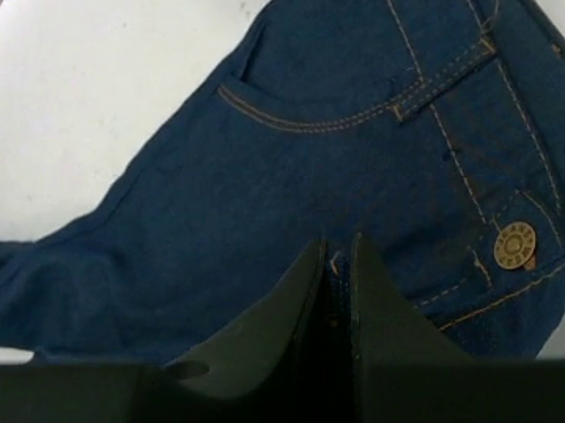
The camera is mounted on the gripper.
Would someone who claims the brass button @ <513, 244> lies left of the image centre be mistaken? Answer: Yes.
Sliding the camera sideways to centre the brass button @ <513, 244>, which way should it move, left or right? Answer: Right.
